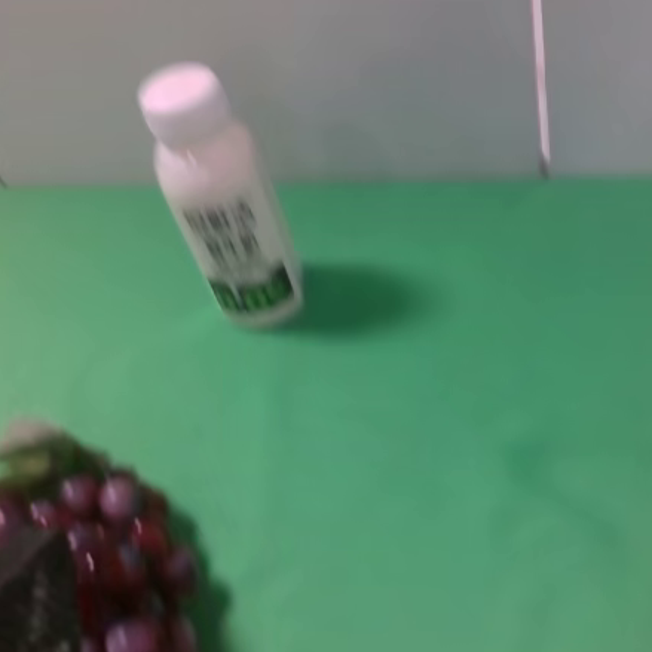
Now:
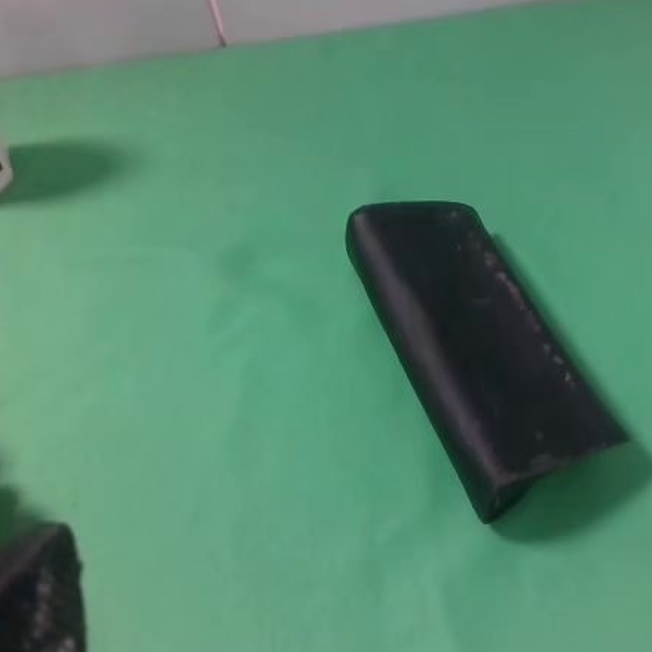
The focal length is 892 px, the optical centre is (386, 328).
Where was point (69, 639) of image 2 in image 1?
on the gripper
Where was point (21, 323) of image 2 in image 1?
[286, 484]
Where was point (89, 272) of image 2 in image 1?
[364, 435]
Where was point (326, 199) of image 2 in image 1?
[643, 395]
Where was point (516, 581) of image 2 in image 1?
out of view
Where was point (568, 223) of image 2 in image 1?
out of view
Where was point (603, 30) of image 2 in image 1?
out of view
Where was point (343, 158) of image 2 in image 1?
out of view
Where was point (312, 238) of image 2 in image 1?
[622, 446]
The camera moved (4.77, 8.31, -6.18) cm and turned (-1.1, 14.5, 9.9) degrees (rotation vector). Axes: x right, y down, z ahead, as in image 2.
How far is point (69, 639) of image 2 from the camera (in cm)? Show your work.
Same point in image 1: it moves with the camera, so can't triangulate
Estimated depth ≈ 11.5 cm
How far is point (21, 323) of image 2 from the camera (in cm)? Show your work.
Same point in image 1: (286, 484)
Lens distortion: small
With the camera's turn undone = (286, 484) rotated by (1.1, -14.5, -9.9) degrees = (77, 511)
Parallax in y = 511 − 323 = 188 px
Pixels from centre = 511 − 328 = 183 px
Depth = (focal length × move down − pixels from centre × move ahead) / parallax = (892 × 8.31 − 183 × (-6.18)) / 188 = (7412.52 − (-1130.94)) / 188 = 8543.46 / 188 = 45.4 cm
